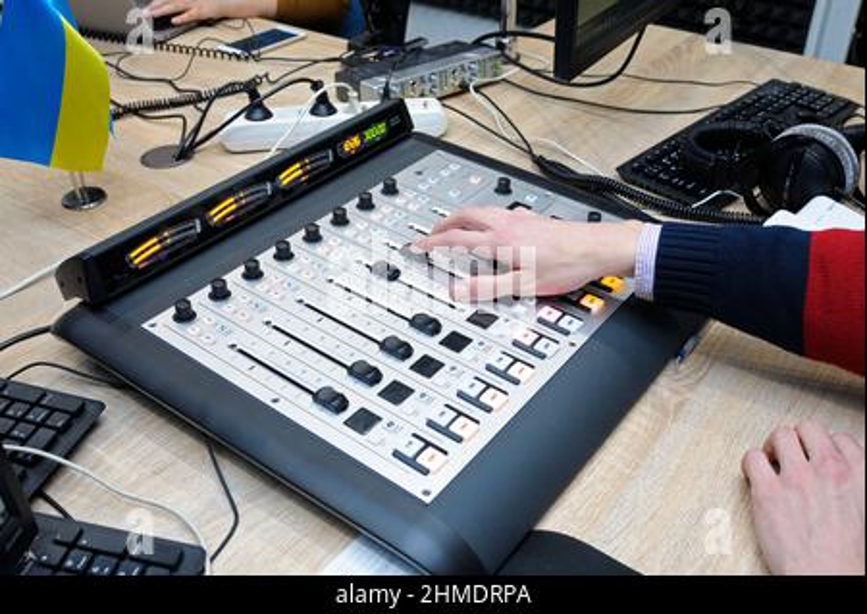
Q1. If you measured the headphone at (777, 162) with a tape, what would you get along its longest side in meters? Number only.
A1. 0.20

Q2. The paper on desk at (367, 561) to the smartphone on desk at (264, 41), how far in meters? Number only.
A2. 1.13

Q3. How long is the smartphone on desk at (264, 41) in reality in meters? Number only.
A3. 0.14

